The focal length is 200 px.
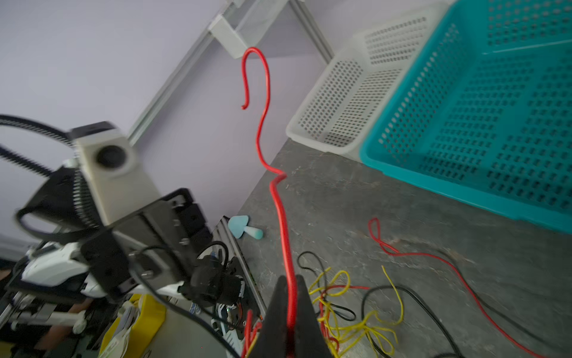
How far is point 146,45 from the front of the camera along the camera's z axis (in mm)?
541

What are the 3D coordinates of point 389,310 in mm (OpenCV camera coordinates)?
(147, 190, 294)

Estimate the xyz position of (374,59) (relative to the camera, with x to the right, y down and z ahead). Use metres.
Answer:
(0.245, -0.303, 0.576)

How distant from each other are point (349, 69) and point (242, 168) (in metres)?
0.479

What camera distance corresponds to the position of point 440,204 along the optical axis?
1.037 ft

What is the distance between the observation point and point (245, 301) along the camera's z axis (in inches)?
19.07

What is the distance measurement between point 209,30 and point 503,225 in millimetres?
747

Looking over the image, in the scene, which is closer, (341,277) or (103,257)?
(103,257)

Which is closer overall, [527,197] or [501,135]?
[527,197]

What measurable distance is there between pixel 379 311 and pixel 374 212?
0.151m

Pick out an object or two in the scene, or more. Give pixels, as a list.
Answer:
- red cable [281, 223]

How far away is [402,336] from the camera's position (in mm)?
272

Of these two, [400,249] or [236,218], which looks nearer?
[400,249]

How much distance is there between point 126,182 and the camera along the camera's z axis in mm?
185

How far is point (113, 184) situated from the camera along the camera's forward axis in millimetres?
177

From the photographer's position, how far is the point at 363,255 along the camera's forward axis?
0.358 m

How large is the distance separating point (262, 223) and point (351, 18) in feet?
2.134

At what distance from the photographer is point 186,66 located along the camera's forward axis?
1.903ft
